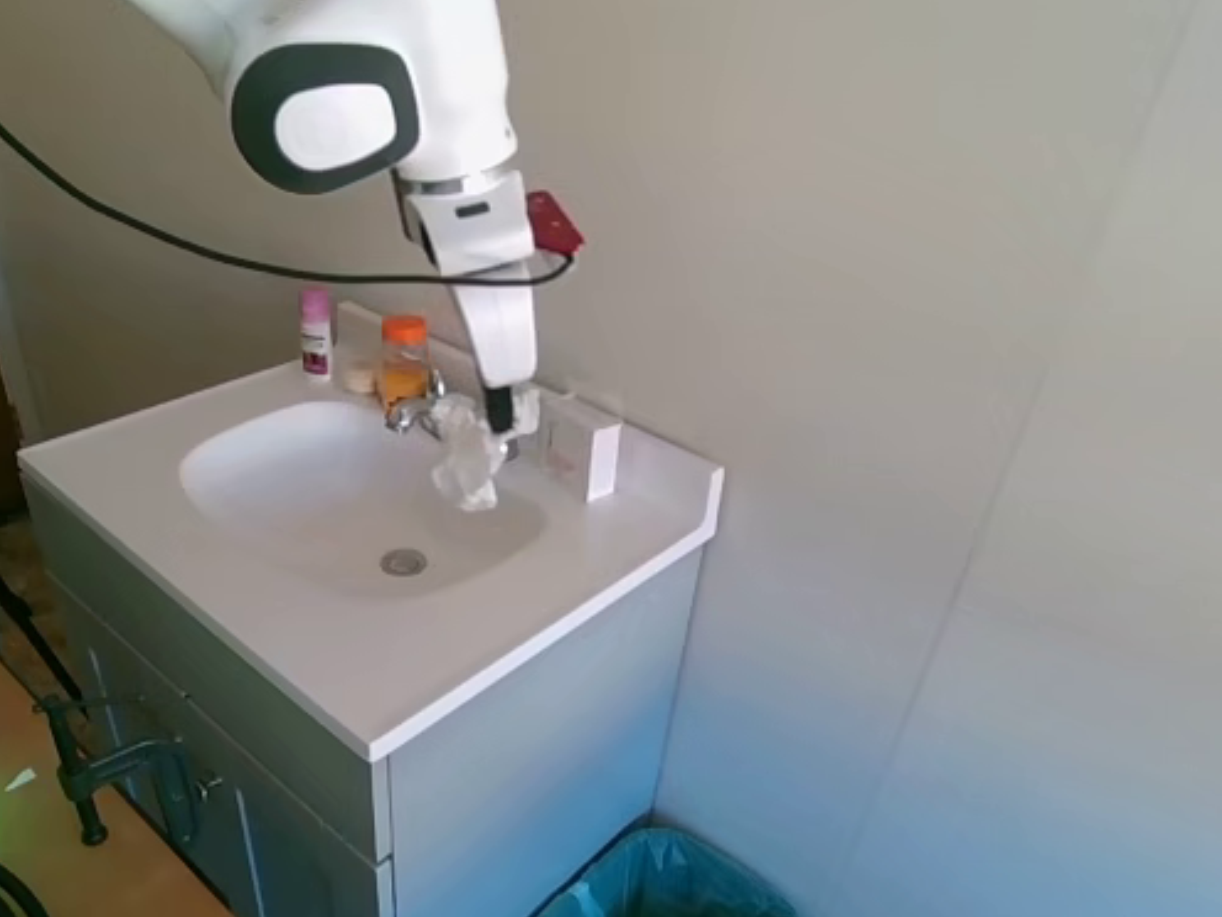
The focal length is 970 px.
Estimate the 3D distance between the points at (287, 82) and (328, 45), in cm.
3.2
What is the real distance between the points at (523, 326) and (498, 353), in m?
0.024
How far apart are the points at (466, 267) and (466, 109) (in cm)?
9.2
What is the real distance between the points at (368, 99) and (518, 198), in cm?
11.4
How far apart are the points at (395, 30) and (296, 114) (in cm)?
7.5
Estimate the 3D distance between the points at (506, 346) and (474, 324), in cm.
2.6
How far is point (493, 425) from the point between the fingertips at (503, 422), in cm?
1.3
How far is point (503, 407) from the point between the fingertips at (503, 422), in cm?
2.3
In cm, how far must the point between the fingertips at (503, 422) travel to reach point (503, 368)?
14.7
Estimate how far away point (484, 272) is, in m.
0.614
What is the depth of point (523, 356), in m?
0.637
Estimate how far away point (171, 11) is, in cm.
60.8
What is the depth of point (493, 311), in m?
0.618
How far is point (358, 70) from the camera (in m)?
0.545
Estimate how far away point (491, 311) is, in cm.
61.7
